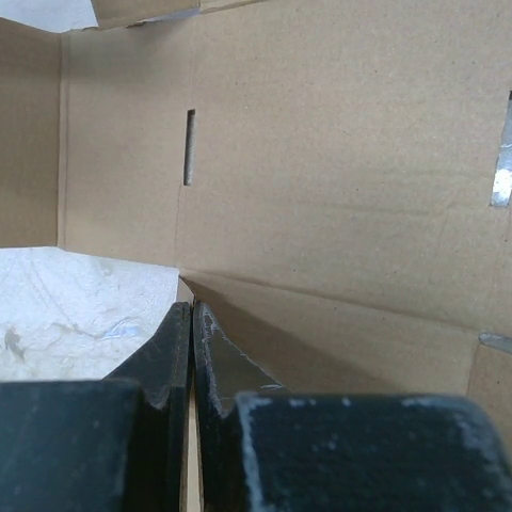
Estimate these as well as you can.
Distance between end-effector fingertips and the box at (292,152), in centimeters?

6.6 cm

